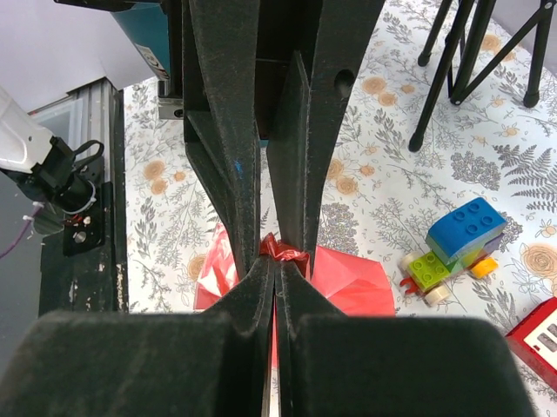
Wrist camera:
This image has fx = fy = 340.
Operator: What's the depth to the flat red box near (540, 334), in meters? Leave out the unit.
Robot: 0.333
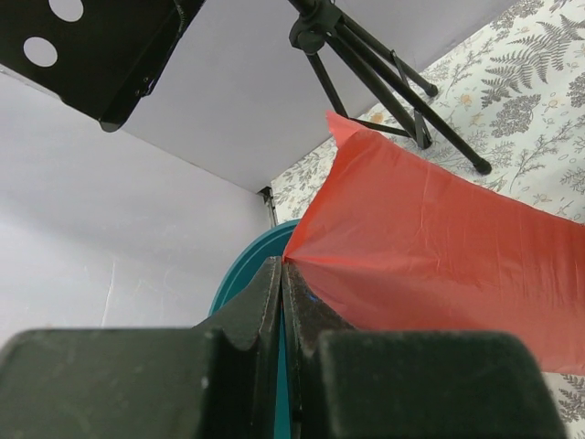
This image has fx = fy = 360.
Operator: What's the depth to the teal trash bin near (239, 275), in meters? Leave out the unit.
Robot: 0.394
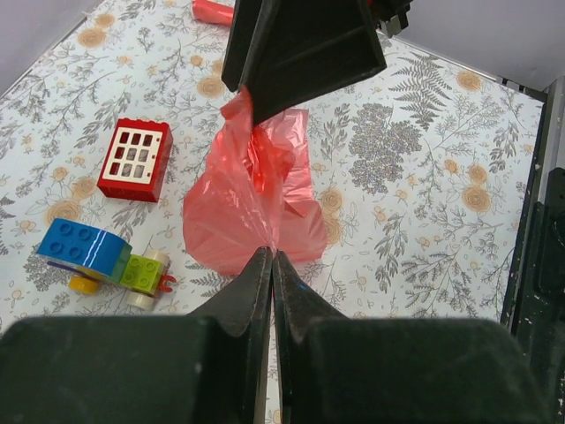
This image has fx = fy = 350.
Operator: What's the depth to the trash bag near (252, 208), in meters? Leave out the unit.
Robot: 0.169
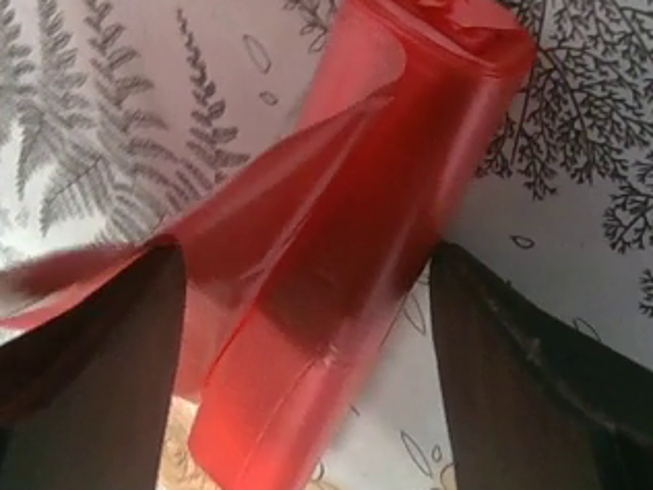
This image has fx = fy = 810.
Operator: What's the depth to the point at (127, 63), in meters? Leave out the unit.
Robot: 0.185
